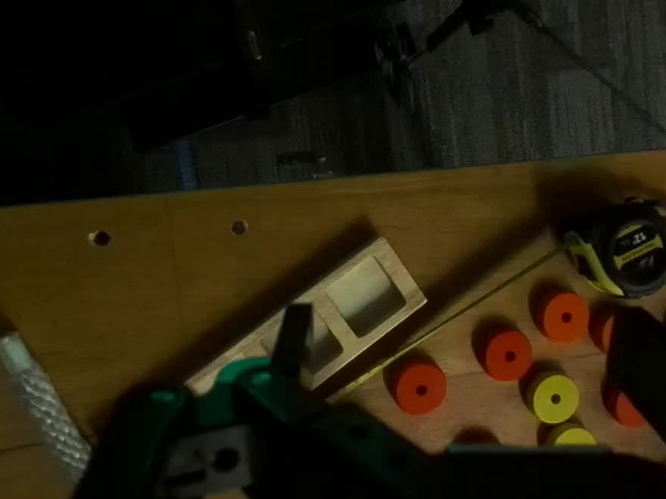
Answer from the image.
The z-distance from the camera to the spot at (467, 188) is 0.373 metres.
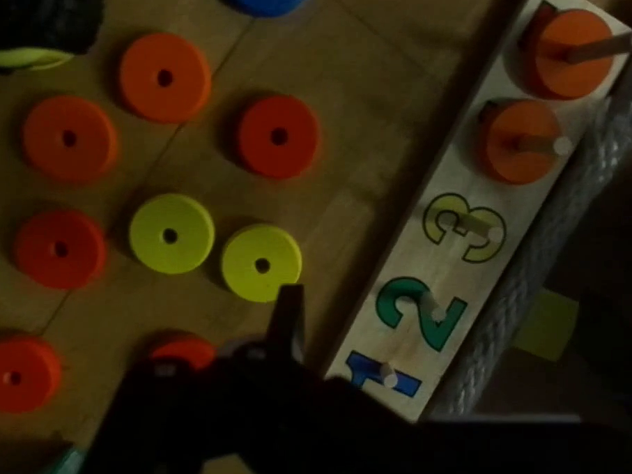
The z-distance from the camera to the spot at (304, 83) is 0.233 metres.
